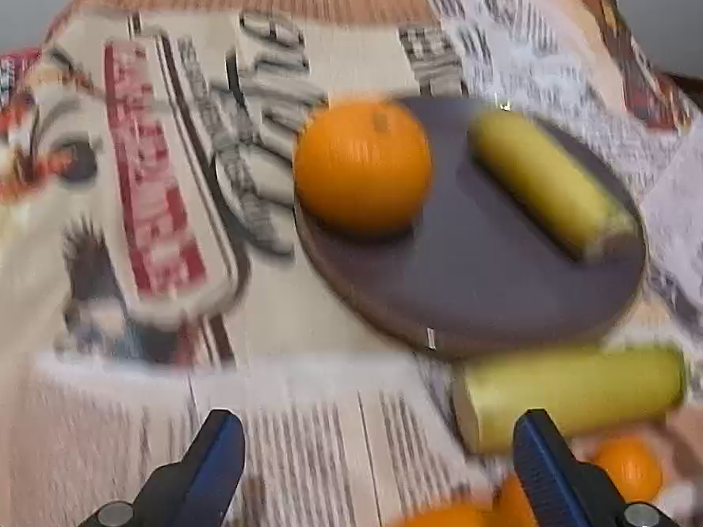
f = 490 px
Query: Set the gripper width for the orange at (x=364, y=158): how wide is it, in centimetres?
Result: about 6.3 centimetres
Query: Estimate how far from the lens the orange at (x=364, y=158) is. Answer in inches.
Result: about 8.0 inches
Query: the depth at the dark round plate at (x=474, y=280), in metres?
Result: about 0.233 metres
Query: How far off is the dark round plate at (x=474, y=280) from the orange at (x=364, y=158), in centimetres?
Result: about 7.9 centimetres
